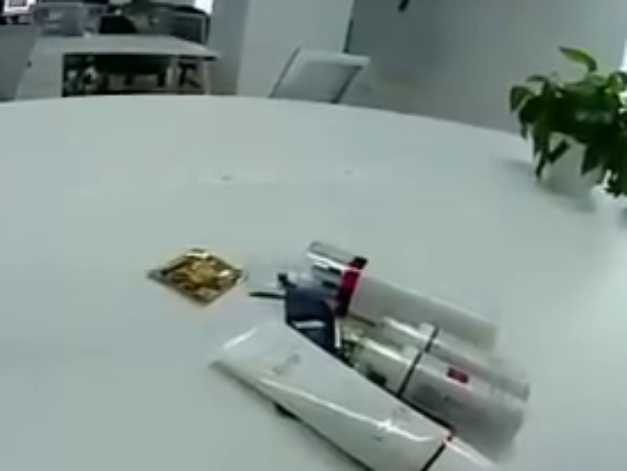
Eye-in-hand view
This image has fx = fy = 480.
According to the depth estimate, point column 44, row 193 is 19.5 in from the camera.
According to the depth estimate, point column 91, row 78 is 131.1 in from the camera.
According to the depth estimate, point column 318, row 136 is 37.1 in from the camera.
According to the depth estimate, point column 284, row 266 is 17.5 in from the camera.
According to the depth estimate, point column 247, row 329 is 13.7 in from the camera.
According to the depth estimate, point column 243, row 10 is 107.6 in from the camera.
